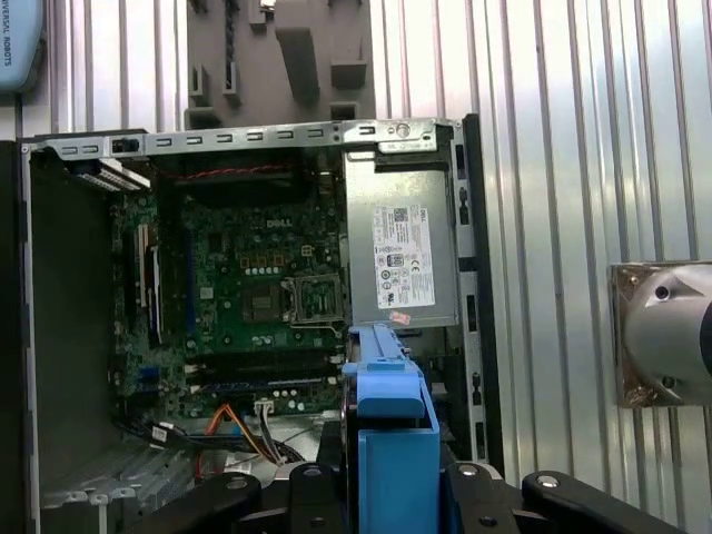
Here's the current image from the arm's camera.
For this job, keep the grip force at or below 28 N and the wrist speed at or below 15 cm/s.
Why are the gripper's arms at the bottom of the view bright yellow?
The gripper's arms are black, not bright yellow.

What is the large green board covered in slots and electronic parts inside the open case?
Motherboard

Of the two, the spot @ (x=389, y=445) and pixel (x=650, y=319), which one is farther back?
pixel (x=650, y=319)

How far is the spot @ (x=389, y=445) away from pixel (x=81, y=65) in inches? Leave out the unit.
22.6

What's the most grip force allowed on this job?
The grip force may be at most 28 N.

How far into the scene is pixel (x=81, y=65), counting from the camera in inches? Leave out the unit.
19.6

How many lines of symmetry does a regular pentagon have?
A regular pentagon has five lines of symmetry.

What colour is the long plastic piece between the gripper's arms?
Blue

